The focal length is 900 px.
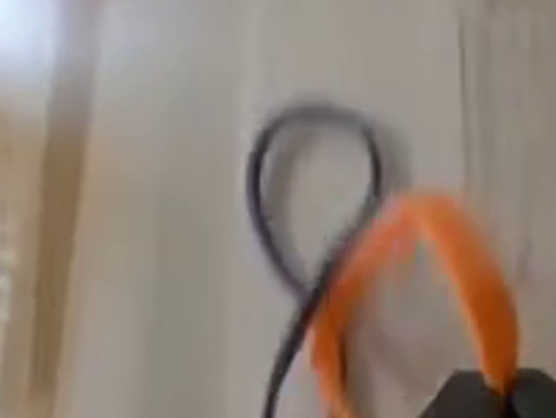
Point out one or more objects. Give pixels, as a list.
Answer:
- orange rubber band [471,272]

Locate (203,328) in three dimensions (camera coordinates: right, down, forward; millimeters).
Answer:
(-14, 23, 179)

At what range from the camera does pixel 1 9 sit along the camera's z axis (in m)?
0.25

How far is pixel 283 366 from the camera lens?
166 mm

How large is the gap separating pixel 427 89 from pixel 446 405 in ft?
0.30

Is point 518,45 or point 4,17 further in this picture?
point 4,17

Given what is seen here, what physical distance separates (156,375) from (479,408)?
101mm

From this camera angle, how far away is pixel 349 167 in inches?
6.89

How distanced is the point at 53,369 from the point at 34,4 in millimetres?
100

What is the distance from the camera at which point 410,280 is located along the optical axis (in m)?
0.16

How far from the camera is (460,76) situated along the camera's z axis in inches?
6.69

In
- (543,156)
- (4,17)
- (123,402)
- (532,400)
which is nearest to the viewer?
(532,400)

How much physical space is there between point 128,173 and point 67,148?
0.84 inches

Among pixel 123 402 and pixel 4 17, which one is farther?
pixel 4 17

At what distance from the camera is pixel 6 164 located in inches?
8.89

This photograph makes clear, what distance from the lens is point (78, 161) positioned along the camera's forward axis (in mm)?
214

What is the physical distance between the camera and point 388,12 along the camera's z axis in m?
0.18

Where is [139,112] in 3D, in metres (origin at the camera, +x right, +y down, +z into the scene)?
(-0.030, -0.021, 0.210)
